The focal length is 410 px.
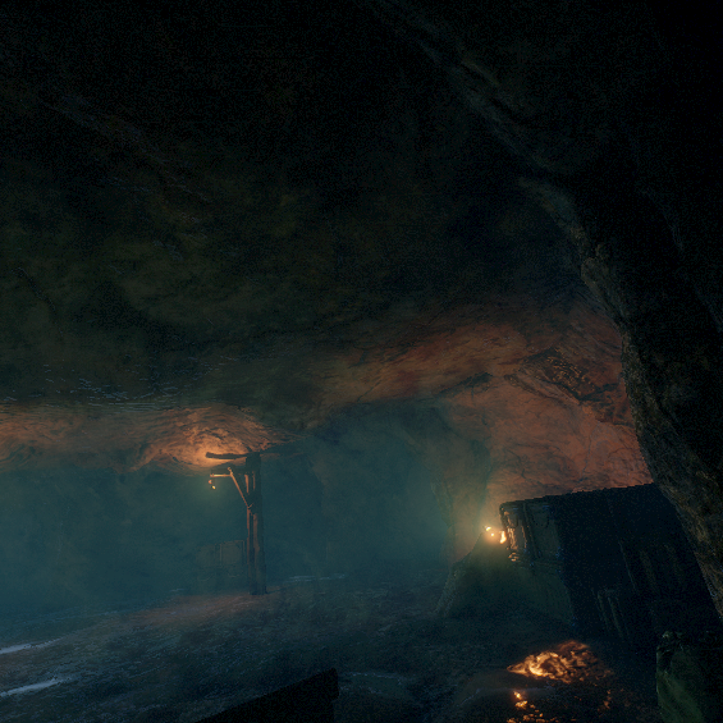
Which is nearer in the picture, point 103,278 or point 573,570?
point 103,278

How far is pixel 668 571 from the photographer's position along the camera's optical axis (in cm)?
461

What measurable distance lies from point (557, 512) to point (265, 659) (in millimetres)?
5028

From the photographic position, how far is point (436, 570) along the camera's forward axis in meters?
12.7

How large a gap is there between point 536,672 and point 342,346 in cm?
540

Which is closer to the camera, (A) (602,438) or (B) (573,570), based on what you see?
(B) (573,570)

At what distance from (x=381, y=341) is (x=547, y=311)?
3.11 meters

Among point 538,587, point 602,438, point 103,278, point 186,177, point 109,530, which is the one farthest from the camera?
point 109,530

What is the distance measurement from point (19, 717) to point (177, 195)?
23.4 ft

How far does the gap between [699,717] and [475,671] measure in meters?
2.46

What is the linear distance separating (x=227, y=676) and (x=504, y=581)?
16.7 ft

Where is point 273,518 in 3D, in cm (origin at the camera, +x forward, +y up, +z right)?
(2005, -778, -437)

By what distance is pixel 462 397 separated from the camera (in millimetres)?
11646

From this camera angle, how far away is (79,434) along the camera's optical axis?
11.7 metres

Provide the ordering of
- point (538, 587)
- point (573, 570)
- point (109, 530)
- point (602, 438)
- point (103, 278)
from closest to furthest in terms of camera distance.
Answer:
1. point (103, 278)
2. point (573, 570)
3. point (538, 587)
4. point (602, 438)
5. point (109, 530)

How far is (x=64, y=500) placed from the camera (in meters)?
18.3

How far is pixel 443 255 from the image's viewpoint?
17.6ft

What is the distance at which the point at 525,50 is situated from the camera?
2.61 m

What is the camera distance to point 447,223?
4.88 metres

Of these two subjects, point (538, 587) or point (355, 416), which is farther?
point (355, 416)

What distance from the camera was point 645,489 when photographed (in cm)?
635

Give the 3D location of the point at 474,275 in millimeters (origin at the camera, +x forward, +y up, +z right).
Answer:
(5958, 1236, 1622)

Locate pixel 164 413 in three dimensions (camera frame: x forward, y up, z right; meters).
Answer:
(11.70, -1.51, -5.69)
